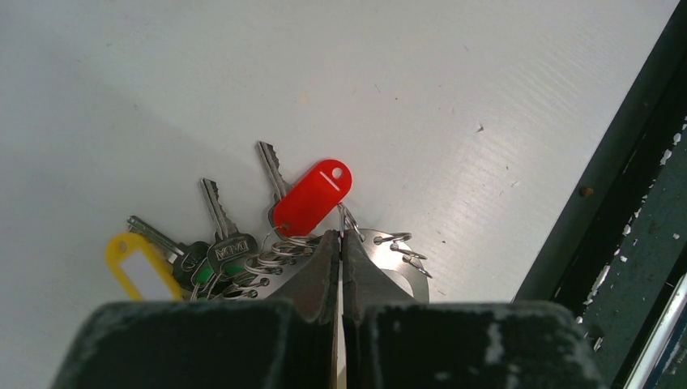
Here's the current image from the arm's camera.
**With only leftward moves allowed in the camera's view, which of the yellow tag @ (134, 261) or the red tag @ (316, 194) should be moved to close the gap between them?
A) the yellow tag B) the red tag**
B

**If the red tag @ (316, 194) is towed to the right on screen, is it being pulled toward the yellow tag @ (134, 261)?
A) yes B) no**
B

